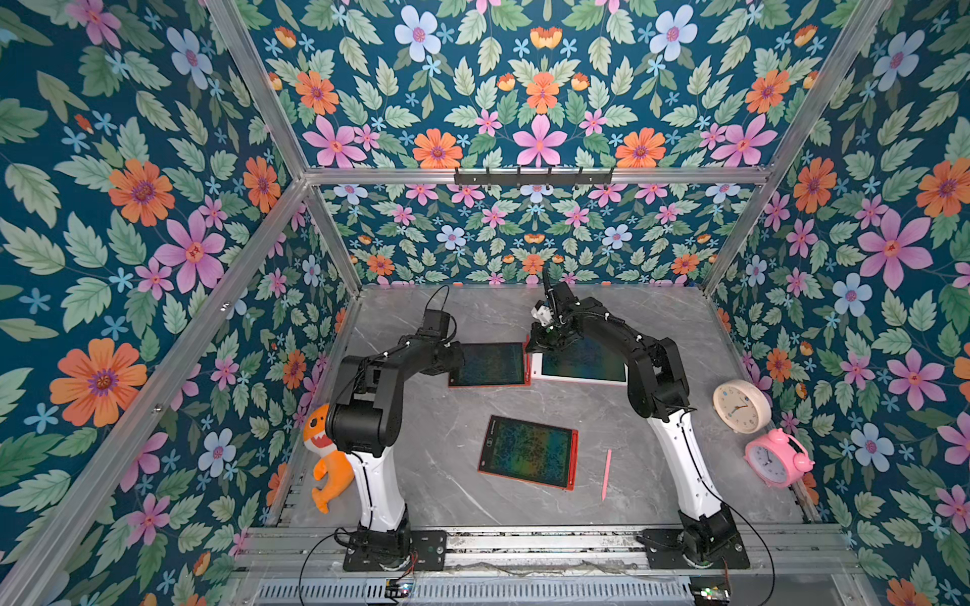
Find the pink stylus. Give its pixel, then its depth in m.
(606, 477), 0.845 m
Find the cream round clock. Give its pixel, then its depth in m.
(742, 406), 0.871 m
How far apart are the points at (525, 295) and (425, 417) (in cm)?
49.5
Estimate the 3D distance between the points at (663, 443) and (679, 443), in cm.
2.9
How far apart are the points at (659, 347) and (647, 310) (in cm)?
52.6
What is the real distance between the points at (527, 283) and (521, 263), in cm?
8.4
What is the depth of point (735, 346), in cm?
113.8
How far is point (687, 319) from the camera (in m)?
1.147
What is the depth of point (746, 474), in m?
0.851
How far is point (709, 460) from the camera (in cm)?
88.1
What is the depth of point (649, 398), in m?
0.644
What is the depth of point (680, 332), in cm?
112.6
